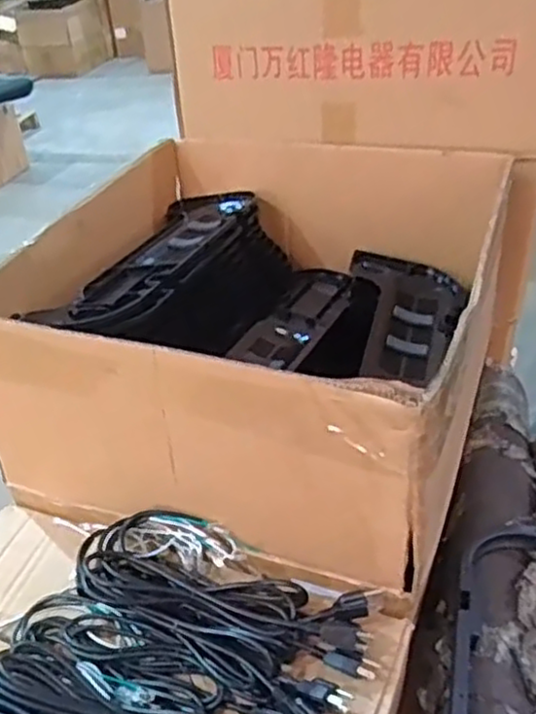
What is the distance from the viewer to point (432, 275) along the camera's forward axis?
1118 mm

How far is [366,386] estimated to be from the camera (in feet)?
2.035

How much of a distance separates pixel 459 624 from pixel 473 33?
743 mm

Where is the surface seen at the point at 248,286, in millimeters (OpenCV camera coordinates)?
(-31, -101, 1098)

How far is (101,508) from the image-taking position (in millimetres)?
870

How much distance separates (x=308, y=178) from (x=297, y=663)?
0.746 m

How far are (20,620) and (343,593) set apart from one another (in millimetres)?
365

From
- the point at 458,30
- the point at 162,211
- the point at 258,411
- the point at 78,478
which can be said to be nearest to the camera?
the point at 258,411

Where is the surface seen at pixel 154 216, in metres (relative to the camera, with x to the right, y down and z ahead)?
(-0.187, -0.223, 1.196)

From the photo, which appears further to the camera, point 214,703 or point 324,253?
point 324,253

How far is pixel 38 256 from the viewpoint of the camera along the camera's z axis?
0.915 meters

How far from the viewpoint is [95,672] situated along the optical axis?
2.299 ft

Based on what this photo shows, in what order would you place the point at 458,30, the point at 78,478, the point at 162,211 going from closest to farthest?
the point at 78,478, the point at 458,30, the point at 162,211

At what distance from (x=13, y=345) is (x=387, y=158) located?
0.642m

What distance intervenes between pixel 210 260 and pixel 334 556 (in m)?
0.447

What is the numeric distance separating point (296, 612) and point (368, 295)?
52.3 centimetres

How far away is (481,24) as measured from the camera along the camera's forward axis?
1.010 metres

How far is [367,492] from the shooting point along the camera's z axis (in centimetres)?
70.1

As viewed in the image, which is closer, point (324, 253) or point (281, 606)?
point (281, 606)

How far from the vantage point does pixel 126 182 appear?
3.681 ft

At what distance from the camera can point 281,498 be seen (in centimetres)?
75.5

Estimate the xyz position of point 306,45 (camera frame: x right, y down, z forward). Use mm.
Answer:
(49, -427, 1081)
